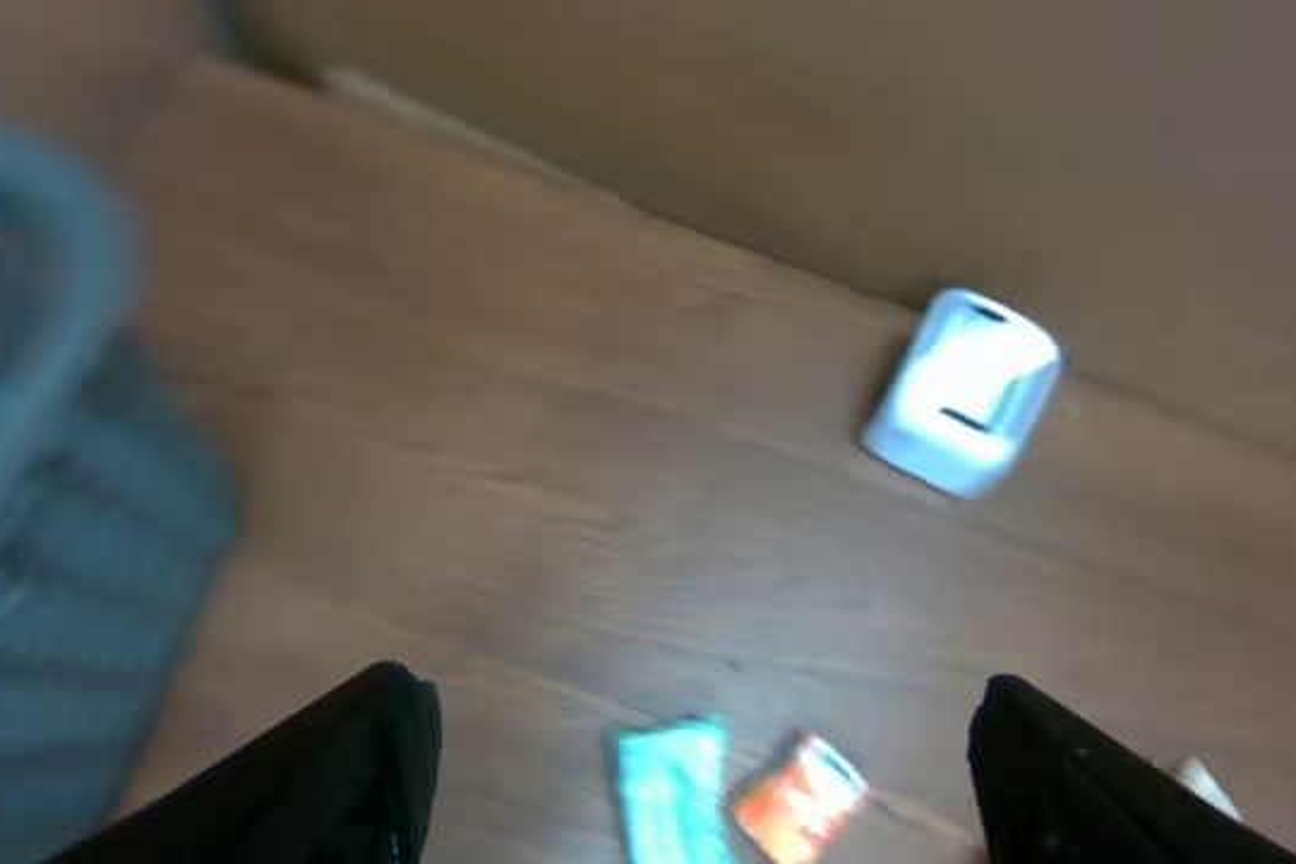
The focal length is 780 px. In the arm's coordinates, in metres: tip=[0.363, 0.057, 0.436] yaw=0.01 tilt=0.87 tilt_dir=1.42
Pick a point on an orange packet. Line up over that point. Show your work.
Orange packet: pixel (795, 807)
Going straight down, the gripper lands at: (563, 747)
Gap right in the image ≈ 0.143 m
Gap up in the image ≈ -0.033 m
Image right, in the arm's axes = (cos(yaw), sin(yaw)) = (cos(0.01), sin(0.01)) = (1.000, 0.010)
Image up, in the arm's axes = (-sin(yaw), cos(yaw)) = (-0.010, 1.000)
Move = gap right · image right + gap up · image up = 0.143 · (1.000, 0.010) + (-0.033) · (-0.010, 1.000) = (0.143, -0.032) m
Goal = tip + move = (0.363, 0.057) + (0.143, -0.032) = (0.506, 0.025) m
Length of the move = √(0.143² + (-0.032)²) = 0.147 m
Already lined up (within 0.02 m)? 0.147 ≥ 0.02, so no
